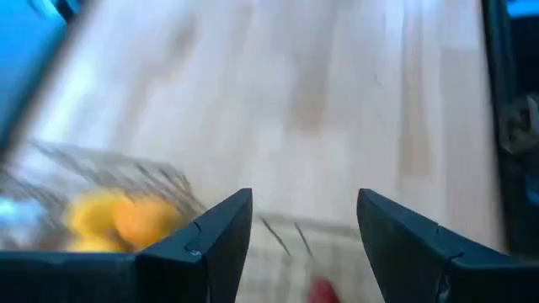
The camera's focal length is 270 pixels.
Determine how far the end effector tips are from the deeper orange-yellow fruit at (148,218). Answer in a sentence.

The fingertips are 24.0 cm from the deeper orange-yellow fruit at (148,218).

